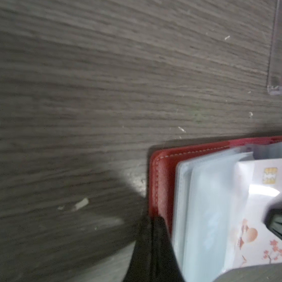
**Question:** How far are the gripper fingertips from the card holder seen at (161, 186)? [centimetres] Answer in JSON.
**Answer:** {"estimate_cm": 2.4}

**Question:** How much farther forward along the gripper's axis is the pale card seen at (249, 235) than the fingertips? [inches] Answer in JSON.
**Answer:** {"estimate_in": 0.6}

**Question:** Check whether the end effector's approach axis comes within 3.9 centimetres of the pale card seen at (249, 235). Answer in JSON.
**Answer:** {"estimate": false}

